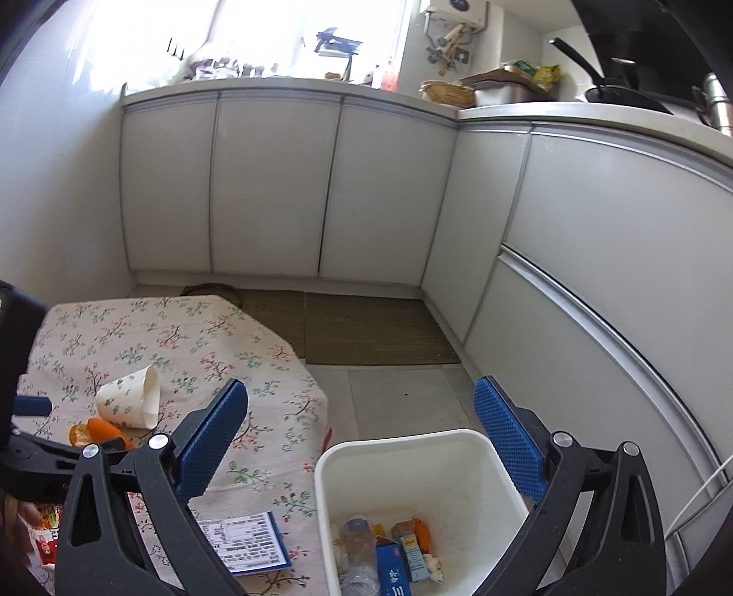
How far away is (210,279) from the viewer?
958mm

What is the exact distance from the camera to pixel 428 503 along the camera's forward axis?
38.1 centimetres

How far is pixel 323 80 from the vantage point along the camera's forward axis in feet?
2.141

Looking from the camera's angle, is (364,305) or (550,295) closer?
(550,295)

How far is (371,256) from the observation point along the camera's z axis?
100.6 cm

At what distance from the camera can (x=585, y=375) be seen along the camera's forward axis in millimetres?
359

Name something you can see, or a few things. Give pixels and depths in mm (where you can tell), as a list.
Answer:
- printed leaflet (243,541)
- white bin (458,463): 323 mm

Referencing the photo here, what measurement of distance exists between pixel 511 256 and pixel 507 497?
0.515 m

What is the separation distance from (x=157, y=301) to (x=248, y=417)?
30.4 centimetres

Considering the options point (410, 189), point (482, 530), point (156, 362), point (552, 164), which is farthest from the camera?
point (410, 189)

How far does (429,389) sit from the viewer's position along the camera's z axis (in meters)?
0.733

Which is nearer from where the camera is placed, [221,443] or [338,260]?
[221,443]

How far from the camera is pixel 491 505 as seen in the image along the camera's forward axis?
0.845 ft

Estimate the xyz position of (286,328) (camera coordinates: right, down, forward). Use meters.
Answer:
(-0.234, 0.080, 0.866)

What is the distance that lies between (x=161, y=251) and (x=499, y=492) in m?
1.163

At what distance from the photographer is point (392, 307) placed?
3.534ft

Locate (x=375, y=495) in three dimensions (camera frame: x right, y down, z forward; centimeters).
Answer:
(2.1, 28.1, 34.5)

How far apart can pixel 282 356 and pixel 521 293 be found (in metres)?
0.507
